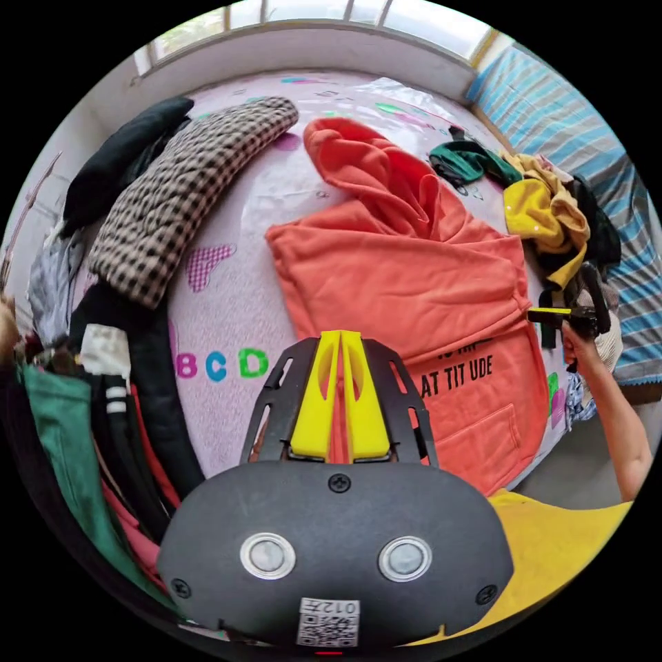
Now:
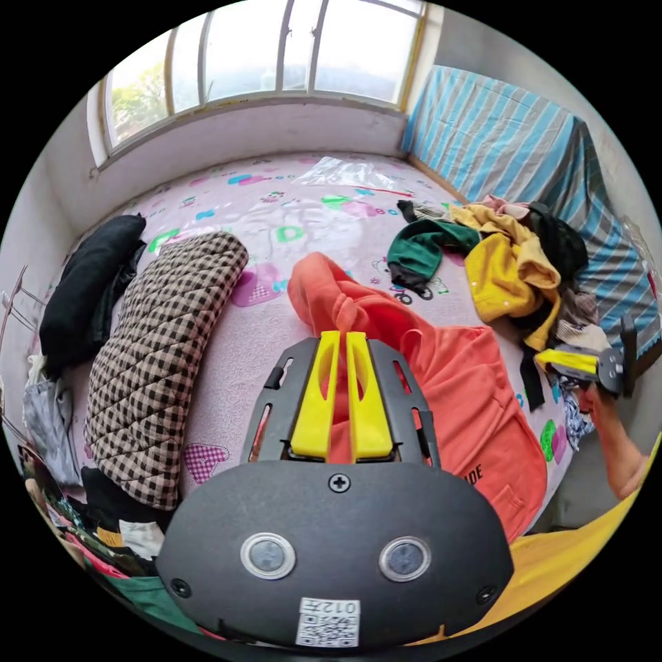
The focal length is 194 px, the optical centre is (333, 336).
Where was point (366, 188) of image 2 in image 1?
[421, 109]
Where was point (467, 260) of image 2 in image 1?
[506, 190]
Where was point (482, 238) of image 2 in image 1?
[524, 178]
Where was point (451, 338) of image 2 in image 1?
[480, 226]
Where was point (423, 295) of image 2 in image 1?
[458, 189]
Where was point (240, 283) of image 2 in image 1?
[285, 137]
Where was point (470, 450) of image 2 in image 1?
[486, 326]
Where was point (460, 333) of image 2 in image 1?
[488, 229]
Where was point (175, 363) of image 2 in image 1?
[214, 161]
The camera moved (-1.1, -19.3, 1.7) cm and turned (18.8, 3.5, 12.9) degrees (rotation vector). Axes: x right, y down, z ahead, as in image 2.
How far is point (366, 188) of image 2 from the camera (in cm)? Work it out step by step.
Same point in image 1: (421, 109)
Lens distortion: too large to triangulate
Depth by eye ≈ 72.9 cm
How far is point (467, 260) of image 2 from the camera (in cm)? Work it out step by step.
Same point in image 1: (506, 190)
Lens distortion: too large to triangulate
Depth by eye ≈ 53.6 cm
